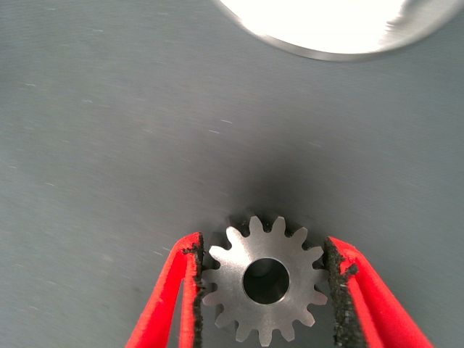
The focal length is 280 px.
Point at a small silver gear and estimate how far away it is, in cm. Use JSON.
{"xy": [264, 317], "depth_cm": 8.8}
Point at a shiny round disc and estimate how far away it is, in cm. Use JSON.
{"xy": [321, 29], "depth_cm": 11.7}
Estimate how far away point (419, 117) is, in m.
0.12
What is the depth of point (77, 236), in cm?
11.2
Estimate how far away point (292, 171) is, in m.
0.12
